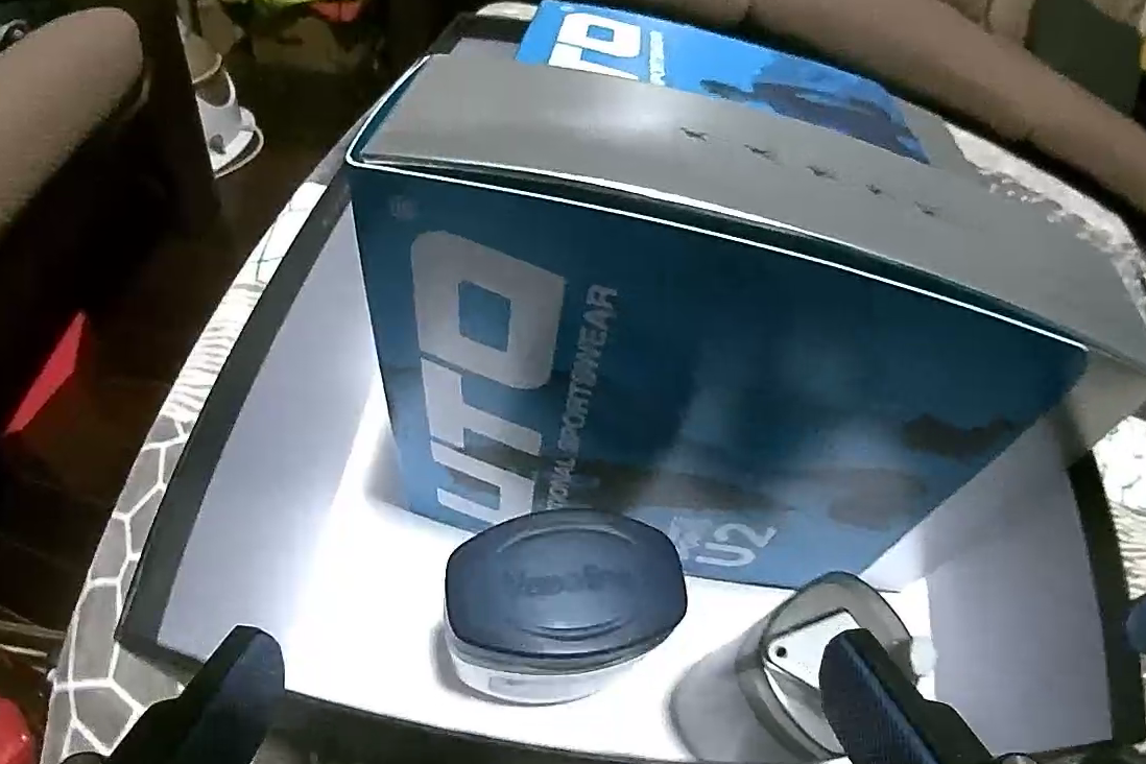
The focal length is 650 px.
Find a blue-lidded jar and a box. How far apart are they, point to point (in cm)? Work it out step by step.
Blue-lidded jar: pixel (551, 597), depth ≈ 17.1 cm
Box: pixel (765, 333), depth ≈ 14.1 cm
Offset across the image ≈ 8.3 cm
Depth offset = 17.1 − 14.1 = 3.0 cm
Total distance = √(offset across the image² + depth offset²) = √(8.3² + 3.0²) = 8.8 cm
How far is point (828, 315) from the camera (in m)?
0.133
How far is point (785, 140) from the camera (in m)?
0.138
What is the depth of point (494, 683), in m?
0.193
